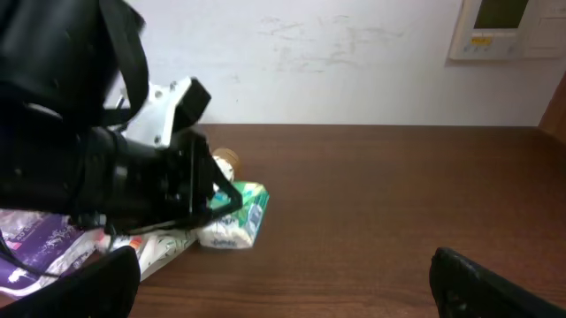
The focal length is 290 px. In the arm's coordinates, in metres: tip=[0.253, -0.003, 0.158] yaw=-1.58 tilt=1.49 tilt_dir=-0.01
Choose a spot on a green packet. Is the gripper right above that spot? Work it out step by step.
Green packet: at (231, 233)
Going straight down, the gripper lands: below the image
Error right in the image: about -0.052 m
Error up in the image: about 0.158 m
Image right, in the arm's axes = (cos(yaw), sin(yaw)) = (cos(-1.58), sin(-1.58)) = (-0.009, -1.000)
Image up, in the arm's axes = (-sin(yaw), cos(yaw)) = (1.000, -0.009)
Move = error right * image right + error up * image up = -0.052 * (-0.009, -1.000) + 0.158 * (1.000, -0.009) = (0.158, 0.051) m
Target = tip + move = (0.253, -0.003) + (0.158, 0.051) = (0.411, 0.048) m
Length of the move = sqrt(0.158^2 + 0.051^2) = 0.166 m
Lined up (within 0.02 m)? 0.166 >= 0.02, so no
